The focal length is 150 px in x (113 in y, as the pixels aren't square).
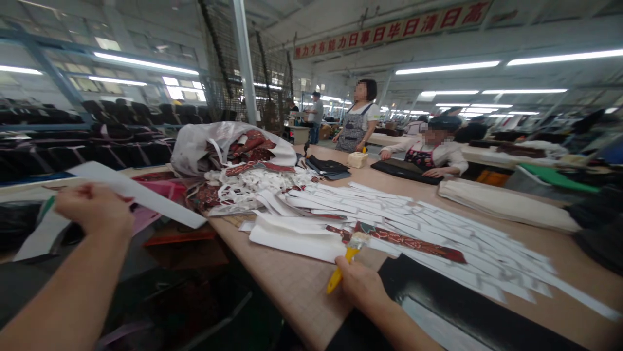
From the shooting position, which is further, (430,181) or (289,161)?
(430,181)

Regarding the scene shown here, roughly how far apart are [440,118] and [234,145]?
4.223 ft

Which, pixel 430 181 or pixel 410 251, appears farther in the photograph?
pixel 430 181

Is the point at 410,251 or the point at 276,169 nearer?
the point at 410,251

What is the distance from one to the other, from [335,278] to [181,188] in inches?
27.59

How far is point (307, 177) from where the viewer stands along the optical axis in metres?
0.725

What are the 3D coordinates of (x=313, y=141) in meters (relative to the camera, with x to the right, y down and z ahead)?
(0.022, -1.387, 4.358)

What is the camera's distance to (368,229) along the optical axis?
486 mm

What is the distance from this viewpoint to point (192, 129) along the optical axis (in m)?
0.544

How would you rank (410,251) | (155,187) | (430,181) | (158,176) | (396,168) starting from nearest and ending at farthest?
(410,251) < (155,187) < (158,176) < (430,181) < (396,168)

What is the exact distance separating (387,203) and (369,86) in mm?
1466

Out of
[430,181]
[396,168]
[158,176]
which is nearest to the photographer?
[158,176]

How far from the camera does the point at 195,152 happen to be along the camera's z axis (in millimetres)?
586

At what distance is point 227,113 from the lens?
1.391 m

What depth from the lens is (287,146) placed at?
2.464ft

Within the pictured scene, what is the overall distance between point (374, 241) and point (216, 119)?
173.9cm

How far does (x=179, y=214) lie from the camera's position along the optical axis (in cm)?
36.8

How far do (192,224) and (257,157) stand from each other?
1.319 feet

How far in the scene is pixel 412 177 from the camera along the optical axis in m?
0.957

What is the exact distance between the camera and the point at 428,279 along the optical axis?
1.149 ft

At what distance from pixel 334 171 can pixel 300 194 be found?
355 mm

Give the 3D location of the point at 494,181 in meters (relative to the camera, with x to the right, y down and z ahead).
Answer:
(2.053, 0.061, 1.729)

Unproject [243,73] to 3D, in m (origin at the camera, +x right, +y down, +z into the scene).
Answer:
(-0.443, -0.890, 0.979)
